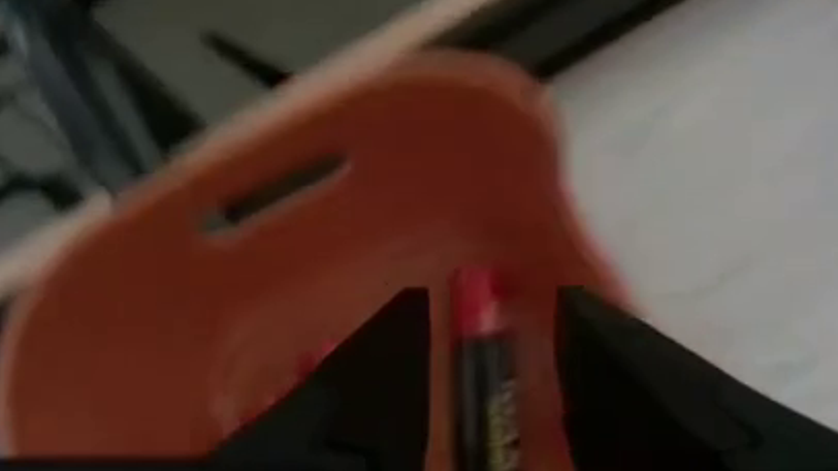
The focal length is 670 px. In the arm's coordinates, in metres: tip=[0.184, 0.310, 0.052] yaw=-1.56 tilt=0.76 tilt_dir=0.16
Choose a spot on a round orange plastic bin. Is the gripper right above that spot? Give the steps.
Round orange plastic bin: pixel (174, 298)
Where the gripper would land: (492, 339)
Offset right in the image ~ -0.064 m
Offset up in the image ~ 0.010 m
Image right, in the arm's axes = (cos(yaw), sin(yaw)) = (cos(-1.56), sin(-1.56)) = (0.011, -1.000)
Image up, in the arm's axes = (-sin(yaw), cos(yaw)) = (1.000, 0.011)
Move = offset right * image right + offset up * image up = -0.064 * (0.011, -1.000) + 0.010 * (1.000, 0.011) = (0.009, 0.064) m
Goal = tip + move = (0.184, 0.310) + (0.009, 0.064) = (0.193, 0.374) m
Length of the move = sqrt(0.009**2 + 0.064**2) = 0.065 m
Lined up (within 0.02 m)? 0.065 >= 0.02, so no
